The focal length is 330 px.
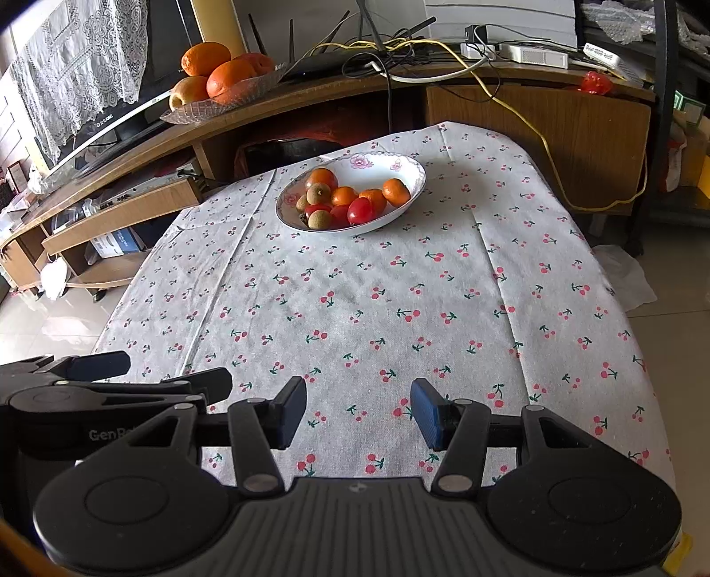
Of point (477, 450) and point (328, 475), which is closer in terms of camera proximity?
point (477, 450)

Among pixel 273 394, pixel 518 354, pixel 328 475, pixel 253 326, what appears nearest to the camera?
pixel 328 475

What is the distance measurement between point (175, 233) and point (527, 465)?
56.0cm

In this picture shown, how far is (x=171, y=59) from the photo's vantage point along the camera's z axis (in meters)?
0.51

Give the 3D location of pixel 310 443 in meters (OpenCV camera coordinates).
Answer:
(-0.033, 0.096, 0.220)

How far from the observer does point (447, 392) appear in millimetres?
222

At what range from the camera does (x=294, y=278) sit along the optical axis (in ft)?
1.11

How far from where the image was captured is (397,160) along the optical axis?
0.40 meters

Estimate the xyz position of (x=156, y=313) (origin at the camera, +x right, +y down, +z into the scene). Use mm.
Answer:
(-246, 6, 352)

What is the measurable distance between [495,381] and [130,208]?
0.71 metres

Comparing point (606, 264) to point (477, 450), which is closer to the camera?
point (477, 450)

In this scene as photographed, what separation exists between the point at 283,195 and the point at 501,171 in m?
0.29

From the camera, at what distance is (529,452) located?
0.06 meters

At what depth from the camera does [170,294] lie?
0.37 meters

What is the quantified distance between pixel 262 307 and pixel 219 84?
0.38m

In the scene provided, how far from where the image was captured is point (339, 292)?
310 millimetres

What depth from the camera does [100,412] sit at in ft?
0.28

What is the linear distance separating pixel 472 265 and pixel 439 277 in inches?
1.32

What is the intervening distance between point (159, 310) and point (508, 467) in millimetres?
398

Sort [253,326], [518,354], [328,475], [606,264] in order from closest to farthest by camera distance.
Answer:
[328,475] → [518,354] → [253,326] → [606,264]

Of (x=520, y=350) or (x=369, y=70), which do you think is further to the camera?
(x=369, y=70)

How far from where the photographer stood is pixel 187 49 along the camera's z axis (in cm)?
49.7

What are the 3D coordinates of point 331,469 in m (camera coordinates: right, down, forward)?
(-0.017, 0.108, 0.204)
